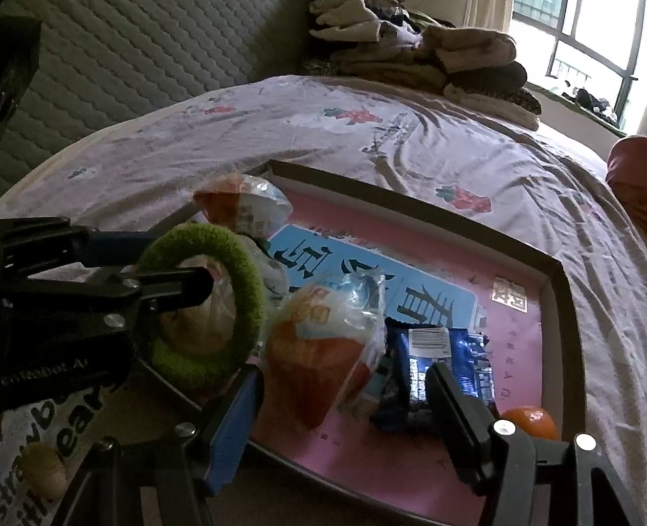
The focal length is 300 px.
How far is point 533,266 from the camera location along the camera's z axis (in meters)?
0.22

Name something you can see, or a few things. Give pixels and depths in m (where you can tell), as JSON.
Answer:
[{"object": "blue packet", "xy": [453, 359]}, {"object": "wrapped orange snack", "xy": [321, 369], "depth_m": 0.105}]

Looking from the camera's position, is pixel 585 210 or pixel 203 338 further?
pixel 585 210

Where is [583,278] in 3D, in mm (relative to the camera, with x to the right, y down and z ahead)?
(276, 9, 231)

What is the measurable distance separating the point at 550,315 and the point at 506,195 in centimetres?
21.7

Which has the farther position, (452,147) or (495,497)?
(452,147)

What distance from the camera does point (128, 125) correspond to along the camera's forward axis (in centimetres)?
51.5

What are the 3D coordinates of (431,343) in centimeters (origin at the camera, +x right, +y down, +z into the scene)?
(5.4, 4.0, 13.9)

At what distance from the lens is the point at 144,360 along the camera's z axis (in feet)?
0.39

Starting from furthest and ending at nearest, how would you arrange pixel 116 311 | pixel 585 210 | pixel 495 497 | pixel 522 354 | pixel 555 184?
pixel 555 184 → pixel 585 210 → pixel 522 354 → pixel 116 311 → pixel 495 497

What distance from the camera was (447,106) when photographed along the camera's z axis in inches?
26.19

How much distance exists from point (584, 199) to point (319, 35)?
1122 mm

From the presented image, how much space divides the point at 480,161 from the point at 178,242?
45.5cm

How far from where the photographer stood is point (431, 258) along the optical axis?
23.2cm

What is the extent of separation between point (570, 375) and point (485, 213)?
21.9 cm

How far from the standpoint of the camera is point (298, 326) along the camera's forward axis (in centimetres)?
11.4

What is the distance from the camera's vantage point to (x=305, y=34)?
3.365ft

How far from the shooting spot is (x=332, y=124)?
1.525 feet
